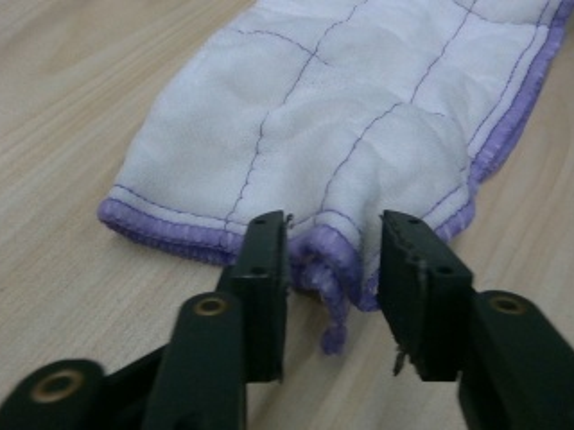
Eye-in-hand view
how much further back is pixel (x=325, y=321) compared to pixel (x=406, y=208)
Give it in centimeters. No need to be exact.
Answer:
2 cm
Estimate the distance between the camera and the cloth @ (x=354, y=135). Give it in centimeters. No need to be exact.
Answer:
12 cm
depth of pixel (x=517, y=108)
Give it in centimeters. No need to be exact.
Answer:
16 cm
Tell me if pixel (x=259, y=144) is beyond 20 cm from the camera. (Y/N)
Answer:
N
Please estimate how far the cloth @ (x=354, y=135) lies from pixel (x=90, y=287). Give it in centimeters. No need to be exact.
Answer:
9 cm
